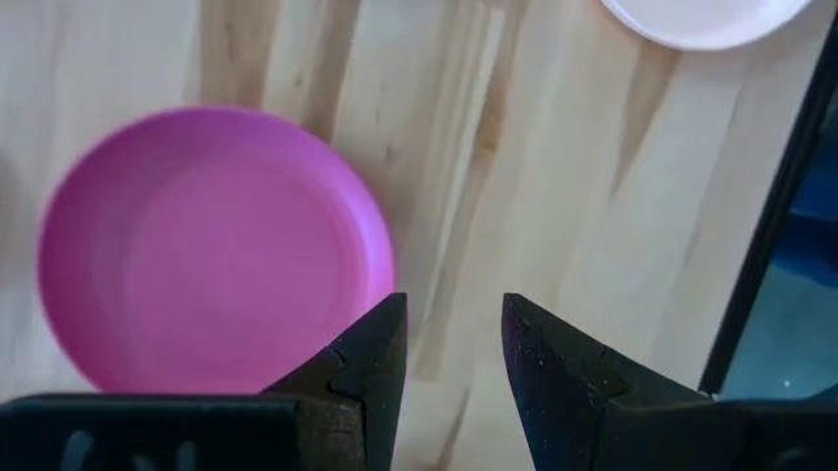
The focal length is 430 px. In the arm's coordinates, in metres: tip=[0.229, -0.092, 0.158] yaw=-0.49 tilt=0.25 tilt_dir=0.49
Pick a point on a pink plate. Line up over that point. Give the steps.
Pink plate: pixel (216, 254)
Going straight down, the gripper lands at: (401, 230)
Offset right in the image ≈ -0.115 m
Offset up in the image ≈ -0.012 m
Image right, in the arm's axes = (cos(yaw), sin(yaw)) = (cos(-0.49), sin(-0.49)) = (0.882, -0.471)
Image up, in the arm's axes = (-sin(yaw), cos(yaw)) = (0.471, 0.882)
Move = offset right × image right + offset up × image up = -0.115 × (0.882, -0.471) + (-0.012) × (0.471, 0.882) = (-0.107, 0.044) m
New position = tip + move = (0.229, -0.092) + (-0.107, 0.044) = (0.122, -0.048) m
Distance to move = √((-0.107)² + 0.044²) = 0.116 m
Already lined up (within 0.02 m)? 0.116 ≥ 0.02, so no
